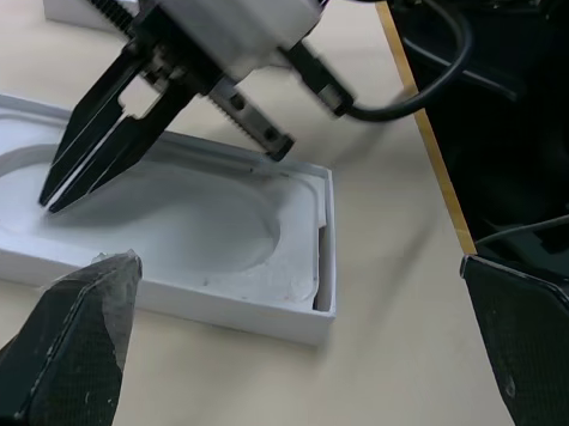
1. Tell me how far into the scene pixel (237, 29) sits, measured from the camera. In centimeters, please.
It's about 12.9 centimeters away.
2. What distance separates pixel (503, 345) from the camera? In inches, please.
Pixel (503, 345) sits about 3.5 inches away.
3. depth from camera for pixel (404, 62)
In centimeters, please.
Maybe 40.4 centimeters.
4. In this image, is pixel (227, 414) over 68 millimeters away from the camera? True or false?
True.
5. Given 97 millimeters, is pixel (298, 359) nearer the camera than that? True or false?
False.
